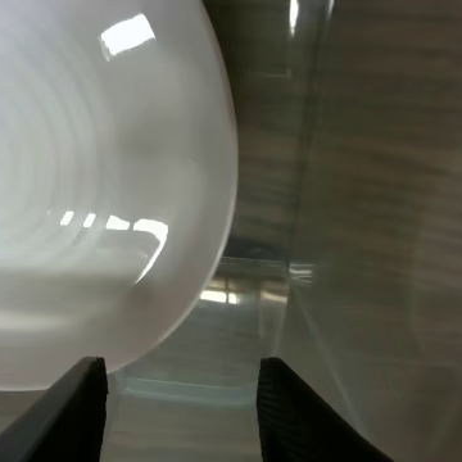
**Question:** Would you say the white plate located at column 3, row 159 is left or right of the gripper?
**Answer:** left

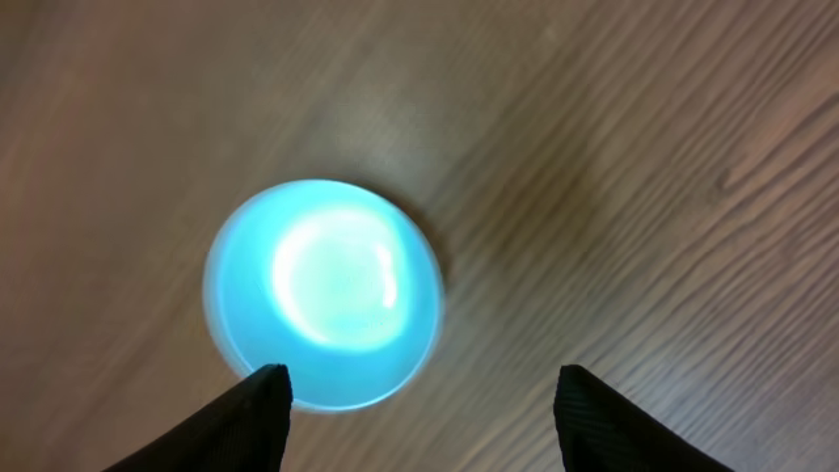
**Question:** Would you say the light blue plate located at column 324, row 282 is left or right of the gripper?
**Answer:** left

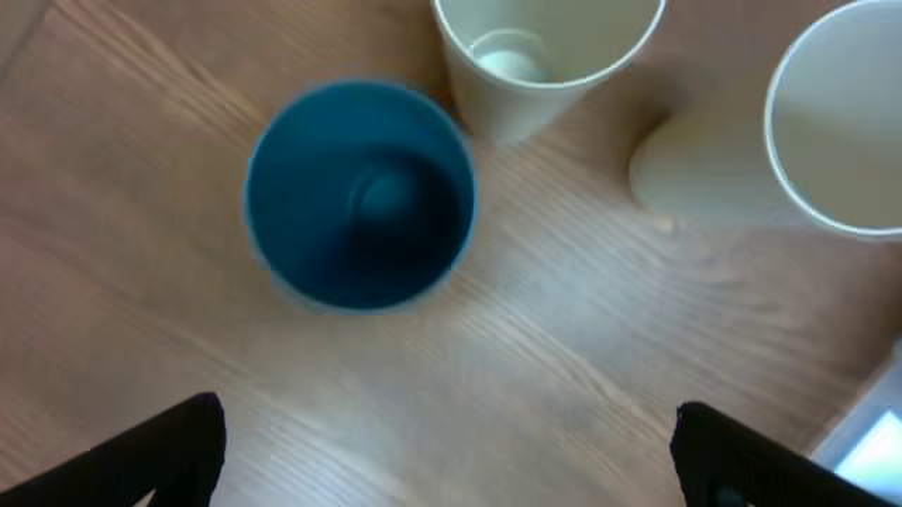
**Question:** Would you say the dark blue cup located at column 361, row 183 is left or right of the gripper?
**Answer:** left

